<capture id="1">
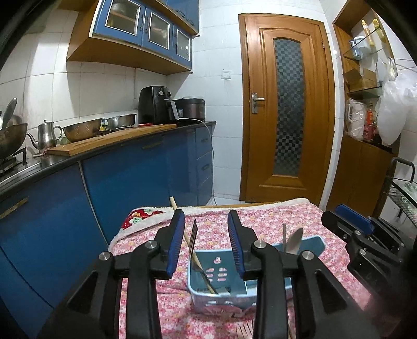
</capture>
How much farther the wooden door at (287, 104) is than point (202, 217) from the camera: 74.6 centimetres.
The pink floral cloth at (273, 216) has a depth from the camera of 41.3 centimetres.
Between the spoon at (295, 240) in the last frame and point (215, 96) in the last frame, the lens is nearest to the spoon at (295, 240) in the last frame.
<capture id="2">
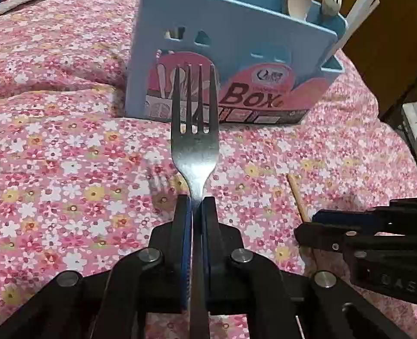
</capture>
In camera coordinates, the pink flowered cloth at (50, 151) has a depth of 16.9 centimetres.
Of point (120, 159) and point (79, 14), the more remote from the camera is point (79, 14).
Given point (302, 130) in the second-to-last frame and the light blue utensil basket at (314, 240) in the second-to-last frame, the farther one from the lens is point (302, 130) in the second-to-last frame.
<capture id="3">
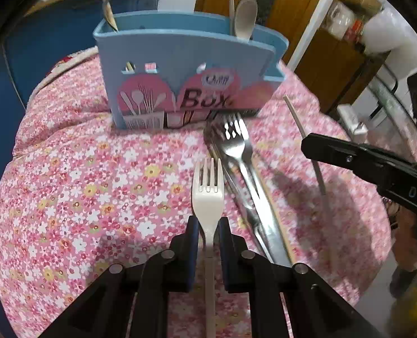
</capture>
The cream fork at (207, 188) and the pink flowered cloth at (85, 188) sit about 11.2 centimetres from each other.
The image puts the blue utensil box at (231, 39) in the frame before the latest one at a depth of 15.8 centimetres.
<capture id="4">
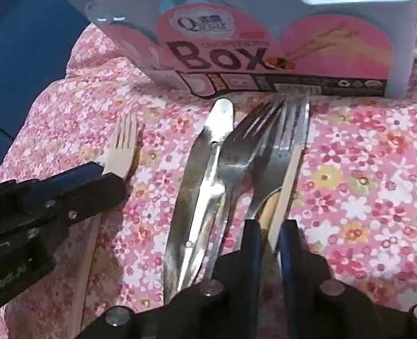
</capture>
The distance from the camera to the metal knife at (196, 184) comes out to 15.8 centimetres.
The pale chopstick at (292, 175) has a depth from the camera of 13.6 centimetres.
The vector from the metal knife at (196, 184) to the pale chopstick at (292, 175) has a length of 5.0 centimetres.
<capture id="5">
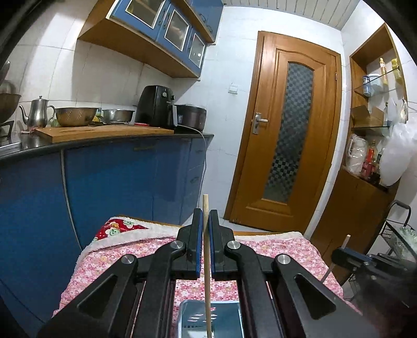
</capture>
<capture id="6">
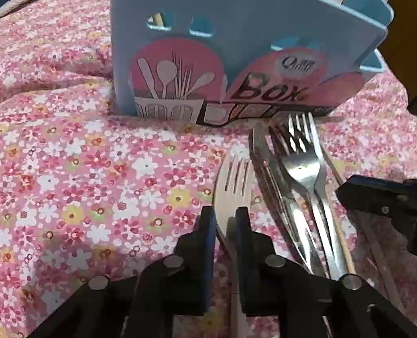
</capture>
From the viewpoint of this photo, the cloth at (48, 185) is 12.2 centimetres away.
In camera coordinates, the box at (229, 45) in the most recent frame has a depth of 10.7 centimetres.
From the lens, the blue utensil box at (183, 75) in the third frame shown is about 12.7 centimetres away.
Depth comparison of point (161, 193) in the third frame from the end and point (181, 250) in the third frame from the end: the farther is point (161, 193) in the third frame from the end.
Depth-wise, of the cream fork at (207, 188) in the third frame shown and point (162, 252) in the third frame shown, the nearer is point (162, 252) in the third frame shown.
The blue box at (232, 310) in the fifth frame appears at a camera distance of 12.9 centimetres.
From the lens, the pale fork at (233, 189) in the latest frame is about 14.3 centimetres away.
